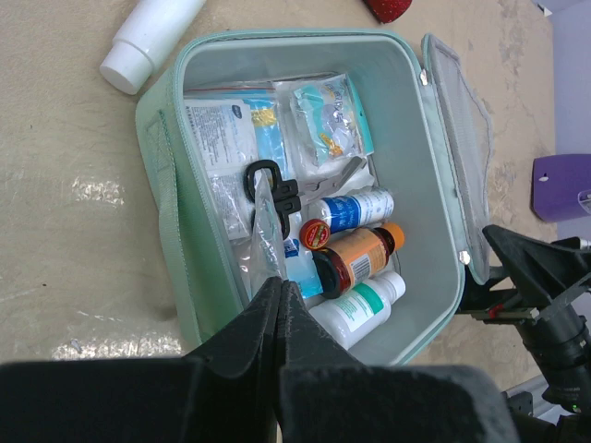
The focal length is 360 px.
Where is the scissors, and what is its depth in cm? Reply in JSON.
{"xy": [292, 194], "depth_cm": 27.4}
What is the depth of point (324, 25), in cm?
35.7
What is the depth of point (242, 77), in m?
0.261
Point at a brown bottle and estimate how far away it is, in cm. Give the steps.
Pixel: (357, 256)
Edge pixels: (347, 235), (369, 276)
Size in pixels = sqrt((369 - 347)^2 + (276 - 235)^2) = 47 px
True size: about 4.0 cm
Distance = focal length * true size / size in pixels = 360 * 4.0 / 47 = 30.6 cm
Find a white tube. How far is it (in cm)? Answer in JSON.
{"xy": [154, 27], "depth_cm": 22.8}
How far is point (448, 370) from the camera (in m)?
0.033
